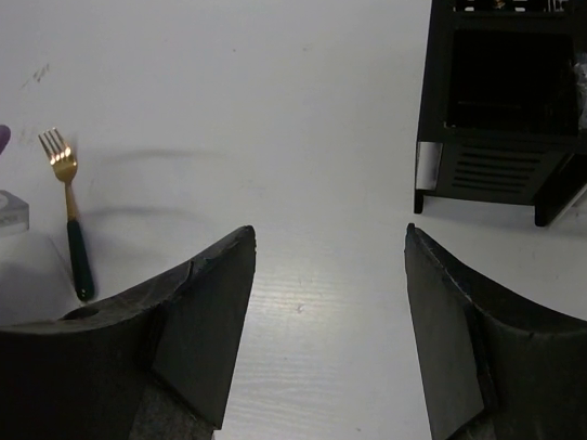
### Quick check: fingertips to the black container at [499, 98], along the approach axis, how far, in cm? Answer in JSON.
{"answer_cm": 19.0}

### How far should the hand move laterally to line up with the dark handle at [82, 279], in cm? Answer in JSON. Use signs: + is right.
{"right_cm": -23.1}

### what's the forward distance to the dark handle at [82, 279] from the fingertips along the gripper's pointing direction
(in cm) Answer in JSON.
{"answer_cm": 9.6}

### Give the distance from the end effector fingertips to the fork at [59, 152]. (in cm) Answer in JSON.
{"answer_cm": 42.3}

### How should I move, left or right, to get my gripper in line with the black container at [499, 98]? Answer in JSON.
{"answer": "right"}

